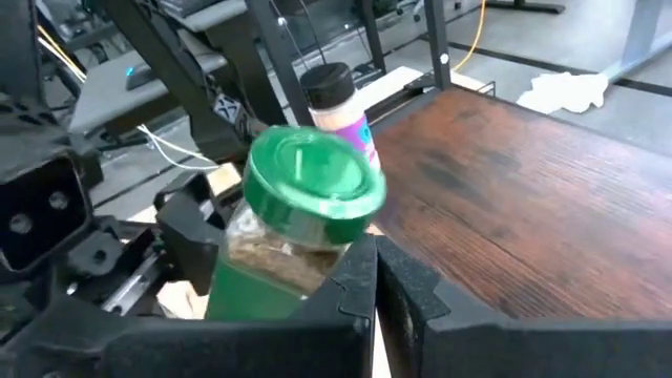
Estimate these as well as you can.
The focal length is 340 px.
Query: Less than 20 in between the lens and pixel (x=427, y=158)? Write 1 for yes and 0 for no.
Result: 1
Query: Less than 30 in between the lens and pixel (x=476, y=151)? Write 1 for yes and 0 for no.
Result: 1
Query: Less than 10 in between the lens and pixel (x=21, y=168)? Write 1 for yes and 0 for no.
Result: 1
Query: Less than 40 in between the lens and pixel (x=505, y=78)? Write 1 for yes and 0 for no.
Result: 0
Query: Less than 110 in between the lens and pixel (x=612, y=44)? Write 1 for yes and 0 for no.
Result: 1
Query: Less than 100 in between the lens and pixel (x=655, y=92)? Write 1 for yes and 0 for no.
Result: 1
